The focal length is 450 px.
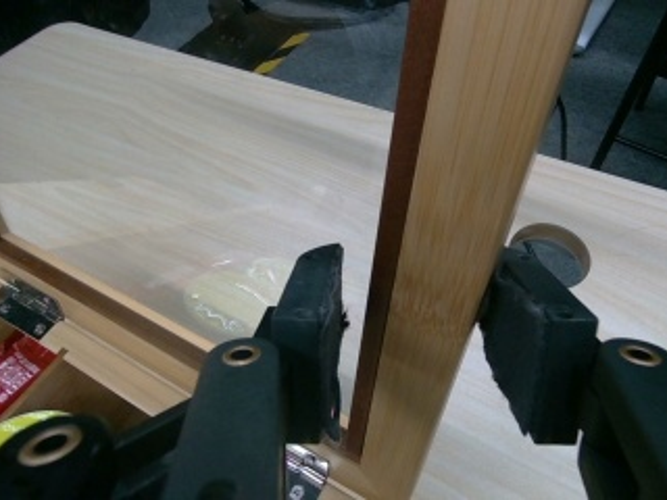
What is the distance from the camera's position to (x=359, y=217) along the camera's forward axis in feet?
1.021

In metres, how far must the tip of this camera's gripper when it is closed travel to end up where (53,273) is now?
0.164

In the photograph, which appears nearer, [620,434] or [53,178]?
[620,434]

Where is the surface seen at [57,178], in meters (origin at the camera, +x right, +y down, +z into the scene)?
(-0.213, -0.056, 0.370)

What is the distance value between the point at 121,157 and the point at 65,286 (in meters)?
0.205

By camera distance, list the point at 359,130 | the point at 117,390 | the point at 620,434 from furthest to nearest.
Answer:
1. the point at 359,130
2. the point at 117,390
3. the point at 620,434

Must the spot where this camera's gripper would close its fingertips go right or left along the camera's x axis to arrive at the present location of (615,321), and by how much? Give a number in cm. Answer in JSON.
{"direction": "right", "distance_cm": 14.4}

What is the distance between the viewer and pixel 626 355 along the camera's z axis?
0.211 feet

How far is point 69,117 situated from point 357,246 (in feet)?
0.956

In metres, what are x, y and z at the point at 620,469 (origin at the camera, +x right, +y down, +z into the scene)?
(0.040, 0.031, 0.060)

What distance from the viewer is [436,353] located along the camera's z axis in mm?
87

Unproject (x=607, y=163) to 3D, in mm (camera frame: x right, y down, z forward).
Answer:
(719, -227, 1125)

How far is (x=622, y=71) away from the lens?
1.311 meters

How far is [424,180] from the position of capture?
6.6 centimetres

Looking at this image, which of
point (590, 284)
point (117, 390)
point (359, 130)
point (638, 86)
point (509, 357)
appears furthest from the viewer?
point (638, 86)

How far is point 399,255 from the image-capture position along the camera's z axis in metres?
0.076

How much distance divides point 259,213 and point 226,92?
5.80 inches

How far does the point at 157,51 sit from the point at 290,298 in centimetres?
46.2

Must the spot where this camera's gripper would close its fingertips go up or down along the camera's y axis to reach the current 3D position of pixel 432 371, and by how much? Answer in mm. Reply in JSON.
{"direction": "down", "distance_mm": 18}

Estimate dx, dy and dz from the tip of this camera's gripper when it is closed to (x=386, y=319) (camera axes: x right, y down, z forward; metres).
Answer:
(-0.008, 0.007, -0.023)

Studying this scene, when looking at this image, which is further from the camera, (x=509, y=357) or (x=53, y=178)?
(x=53, y=178)

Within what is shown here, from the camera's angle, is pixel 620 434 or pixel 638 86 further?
pixel 638 86

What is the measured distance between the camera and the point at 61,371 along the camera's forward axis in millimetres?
196

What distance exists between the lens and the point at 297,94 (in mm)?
395

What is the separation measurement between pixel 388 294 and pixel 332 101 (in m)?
0.331

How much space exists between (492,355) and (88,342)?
0.173 m

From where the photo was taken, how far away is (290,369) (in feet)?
0.238
